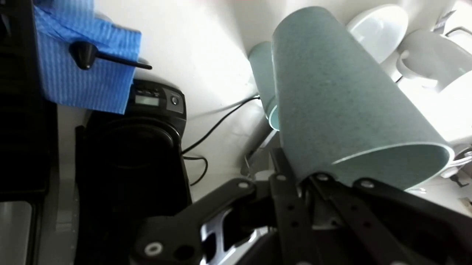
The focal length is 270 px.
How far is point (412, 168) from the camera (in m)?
0.159
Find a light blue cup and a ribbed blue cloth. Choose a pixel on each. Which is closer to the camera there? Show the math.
Light blue cup: at (343, 92), depth ≈ 13.6 cm
Ribbed blue cloth: at (92, 87), depth ≈ 39.6 cm
Comparison: 13.6 < 39.6
Answer: light blue cup
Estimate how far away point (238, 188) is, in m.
0.117
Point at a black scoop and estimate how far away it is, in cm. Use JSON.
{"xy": [83, 55], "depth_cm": 35.1}
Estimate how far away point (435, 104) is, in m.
0.811
